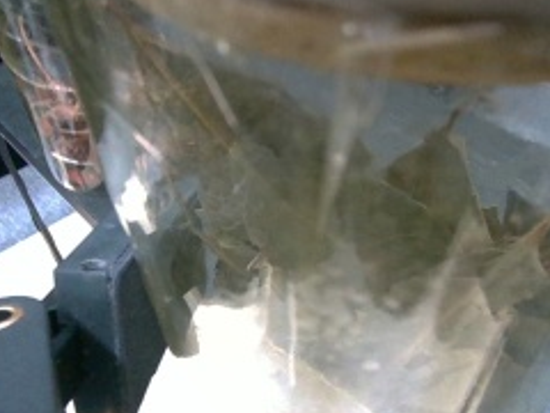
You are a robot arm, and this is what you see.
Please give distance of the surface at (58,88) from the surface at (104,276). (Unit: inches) ~6.3 inches
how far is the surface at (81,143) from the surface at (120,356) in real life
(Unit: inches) approx 6.6 inches
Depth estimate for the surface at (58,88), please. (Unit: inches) Roughly 8.1 inches from the viewpoint.
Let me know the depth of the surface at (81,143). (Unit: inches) It's about 8.7 inches away.
